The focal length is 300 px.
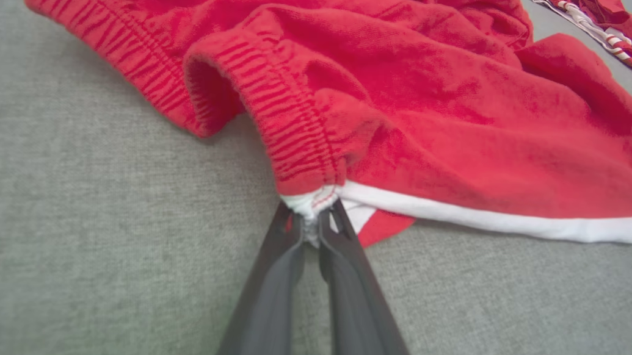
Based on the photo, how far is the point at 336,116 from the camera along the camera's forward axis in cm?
9.3

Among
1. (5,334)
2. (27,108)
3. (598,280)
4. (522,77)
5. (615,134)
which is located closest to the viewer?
(5,334)

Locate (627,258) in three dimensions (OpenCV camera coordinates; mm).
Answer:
(172, 45, 157)

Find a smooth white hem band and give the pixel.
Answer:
(507,220)

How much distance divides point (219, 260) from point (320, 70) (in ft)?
0.240

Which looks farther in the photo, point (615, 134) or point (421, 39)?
point (615, 134)

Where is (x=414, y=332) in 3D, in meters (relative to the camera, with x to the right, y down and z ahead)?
(0.036, 0.056, 0.107)

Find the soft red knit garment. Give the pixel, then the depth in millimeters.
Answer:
(447, 116), 148 millimeters

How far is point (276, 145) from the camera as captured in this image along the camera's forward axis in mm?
88

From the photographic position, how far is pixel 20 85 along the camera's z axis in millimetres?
114

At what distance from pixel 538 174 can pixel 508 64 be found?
0.067m

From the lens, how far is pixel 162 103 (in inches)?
4.48

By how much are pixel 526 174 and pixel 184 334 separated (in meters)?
0.161

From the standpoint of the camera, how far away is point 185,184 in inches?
4.34

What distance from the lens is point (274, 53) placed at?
90mm

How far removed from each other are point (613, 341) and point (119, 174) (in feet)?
0.721

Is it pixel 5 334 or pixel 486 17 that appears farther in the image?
pixel 486 17

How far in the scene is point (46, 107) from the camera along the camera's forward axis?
0.112m

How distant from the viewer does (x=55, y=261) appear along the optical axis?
8.9 centimetres
